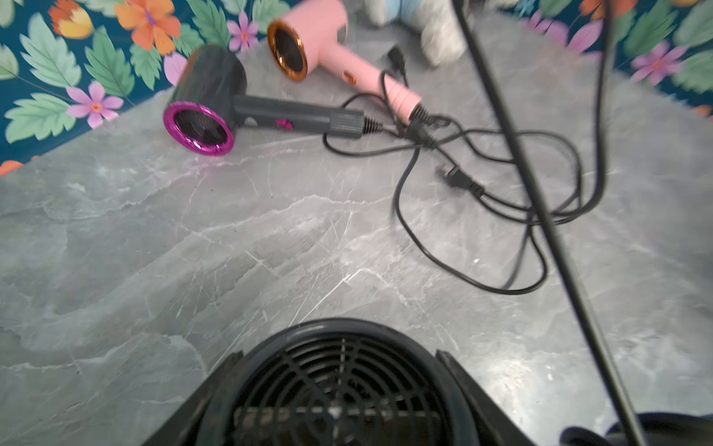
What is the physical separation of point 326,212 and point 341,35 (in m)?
0.271

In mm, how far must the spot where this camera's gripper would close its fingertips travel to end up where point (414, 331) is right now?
173

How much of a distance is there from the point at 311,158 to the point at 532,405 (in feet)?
1.091

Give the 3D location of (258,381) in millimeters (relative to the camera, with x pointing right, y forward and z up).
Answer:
(-25, 73, -43)

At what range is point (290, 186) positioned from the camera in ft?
1.012

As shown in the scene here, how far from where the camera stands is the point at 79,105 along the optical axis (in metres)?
0.331

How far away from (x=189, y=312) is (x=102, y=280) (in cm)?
10.0

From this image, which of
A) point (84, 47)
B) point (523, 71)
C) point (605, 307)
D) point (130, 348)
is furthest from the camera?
point (523, 71)

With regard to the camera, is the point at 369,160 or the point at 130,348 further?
the point at 369,160

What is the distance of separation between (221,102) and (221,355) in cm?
25.0

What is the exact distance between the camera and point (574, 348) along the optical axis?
0.245 metres

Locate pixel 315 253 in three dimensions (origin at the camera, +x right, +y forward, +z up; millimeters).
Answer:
(-32, 275, -30)

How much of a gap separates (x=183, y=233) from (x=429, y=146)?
0.316 metres

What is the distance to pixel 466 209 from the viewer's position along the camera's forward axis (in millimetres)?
304

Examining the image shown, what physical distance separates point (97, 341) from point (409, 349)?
11.90 inches

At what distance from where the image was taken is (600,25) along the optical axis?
0.445m

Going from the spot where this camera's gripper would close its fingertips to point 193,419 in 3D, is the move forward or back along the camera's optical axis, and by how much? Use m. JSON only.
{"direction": "back", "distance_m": 0.034}

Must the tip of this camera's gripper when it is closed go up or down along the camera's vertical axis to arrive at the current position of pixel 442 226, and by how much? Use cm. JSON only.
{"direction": "up", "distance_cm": 4.8}

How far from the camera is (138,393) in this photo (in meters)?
0.218

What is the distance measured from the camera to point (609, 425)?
0.221 m

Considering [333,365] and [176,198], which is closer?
[333,365]

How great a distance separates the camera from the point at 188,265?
0.869 feet

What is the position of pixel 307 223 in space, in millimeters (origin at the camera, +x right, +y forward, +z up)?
(-43, 289, 0)

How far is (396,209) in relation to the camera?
300mm

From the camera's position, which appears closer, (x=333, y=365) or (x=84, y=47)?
(x=333, y=365)

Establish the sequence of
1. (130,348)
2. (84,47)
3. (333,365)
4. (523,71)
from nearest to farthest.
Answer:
(333,365), (130,348), (84,47), (523,71)

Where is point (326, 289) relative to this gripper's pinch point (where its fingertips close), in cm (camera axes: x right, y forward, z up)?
(-2.0, 16.4, -1.3)
